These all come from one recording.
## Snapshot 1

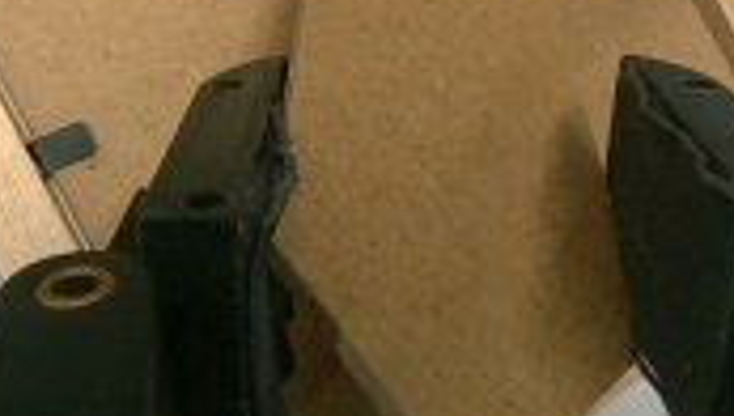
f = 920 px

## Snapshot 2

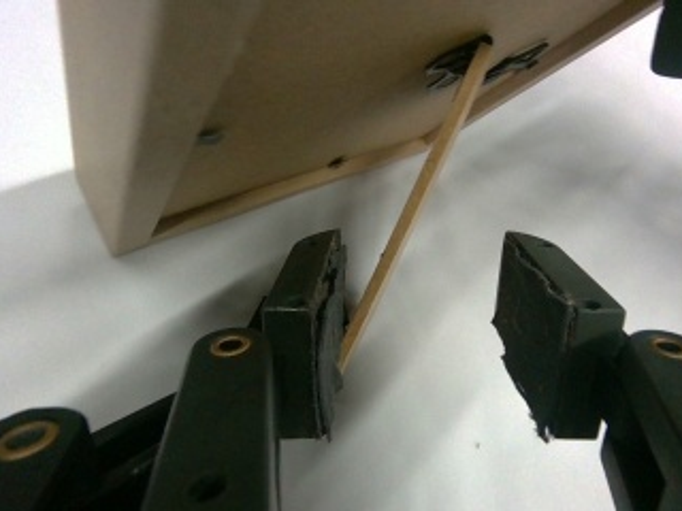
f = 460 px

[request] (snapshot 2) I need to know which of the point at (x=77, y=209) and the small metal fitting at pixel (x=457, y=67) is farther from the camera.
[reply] That's the point at (x=77, y=209).
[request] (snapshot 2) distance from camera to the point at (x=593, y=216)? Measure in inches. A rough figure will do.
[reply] Maybe 8 inches.
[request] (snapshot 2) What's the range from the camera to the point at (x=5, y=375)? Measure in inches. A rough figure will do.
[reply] Around 4 inches.
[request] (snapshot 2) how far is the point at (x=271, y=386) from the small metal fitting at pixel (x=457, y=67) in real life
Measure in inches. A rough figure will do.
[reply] Roughly 3 inches in a straight line.
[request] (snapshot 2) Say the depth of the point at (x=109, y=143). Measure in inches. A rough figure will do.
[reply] I'd say 3 inches.
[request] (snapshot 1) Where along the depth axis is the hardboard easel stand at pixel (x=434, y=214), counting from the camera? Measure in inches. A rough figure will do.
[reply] Depth: 4 inches.
